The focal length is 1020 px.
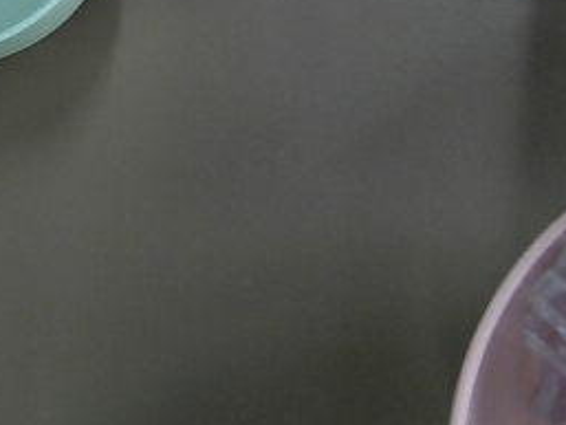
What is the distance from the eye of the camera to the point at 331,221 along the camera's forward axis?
15.60 inches

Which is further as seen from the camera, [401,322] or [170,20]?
[170,20]

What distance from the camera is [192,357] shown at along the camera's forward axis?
0.392 m

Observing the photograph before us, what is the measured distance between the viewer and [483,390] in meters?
0.308

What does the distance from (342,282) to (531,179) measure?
0.083 m

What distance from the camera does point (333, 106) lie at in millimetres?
404

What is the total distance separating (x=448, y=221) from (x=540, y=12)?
9.3 centimetres

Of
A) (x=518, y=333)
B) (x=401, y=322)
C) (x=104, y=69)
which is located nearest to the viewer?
(x=518, y=333)

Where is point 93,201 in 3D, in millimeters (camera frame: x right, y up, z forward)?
(-75, 5, 405)

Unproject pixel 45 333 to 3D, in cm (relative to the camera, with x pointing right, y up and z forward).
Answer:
(-9.2, -4.6, 39.8)

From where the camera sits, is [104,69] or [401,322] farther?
[104,69]

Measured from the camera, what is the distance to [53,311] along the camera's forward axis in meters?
0.399

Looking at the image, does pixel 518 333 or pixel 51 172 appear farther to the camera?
pixel 51 172

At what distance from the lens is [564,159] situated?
1.289 feet

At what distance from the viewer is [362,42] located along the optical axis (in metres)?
0.407

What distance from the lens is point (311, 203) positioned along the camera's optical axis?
1.305ft

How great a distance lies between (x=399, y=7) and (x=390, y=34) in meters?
0.012

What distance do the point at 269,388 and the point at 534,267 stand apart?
0.129 meters

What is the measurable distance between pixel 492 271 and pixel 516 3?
108 millimetres

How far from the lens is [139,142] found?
40.8 centimetres

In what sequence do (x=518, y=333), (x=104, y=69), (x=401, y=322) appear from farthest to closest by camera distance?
1. (x=104, y=69)
2. (x=401, y=322)
3. (x=518, y=333)

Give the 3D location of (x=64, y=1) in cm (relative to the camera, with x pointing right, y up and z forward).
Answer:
(-7.9, 7.7, 36.5)

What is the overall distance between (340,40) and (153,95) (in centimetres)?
7.9
